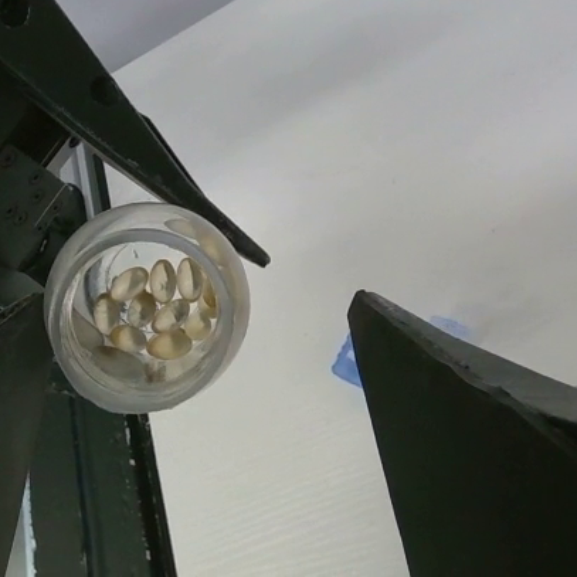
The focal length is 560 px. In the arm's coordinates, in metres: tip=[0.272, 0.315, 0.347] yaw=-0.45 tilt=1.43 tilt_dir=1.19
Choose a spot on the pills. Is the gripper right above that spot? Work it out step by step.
Pills: at (153, 308)
Going straight down, the gripper lands at: (393, 459)
Error right in the picture ≈ 0.004 m
Error up in the picture ≈ -0.016 m (measured parallel to the ground, though from here the point appears above the landing spot)
Picture right, in the arm's axes = (cos(yaw), sin(yaw)) = (cos(-0.45), sin(-0.45)) = (0.900, -0.435)
Picture up, in the arm's axes = (-sin(yaw), cos(yaw)) = (0.435, 0.900)
Move = error right × picture right + error up × picture up = 0.004 × (0.900, -0.435) + (-0.016) × (0.435, 0.900) = (-0.003, -0.016) m
New position = tip + move = (0.272, 0.315) + (-0.003, -0.016) = (0.269, 0.299) m
Distance to move = √((-0.003)² + (-0.016)²) = 0.016 m
Lined up (within 0.02 m)? 0.016 < 0.02, so yes
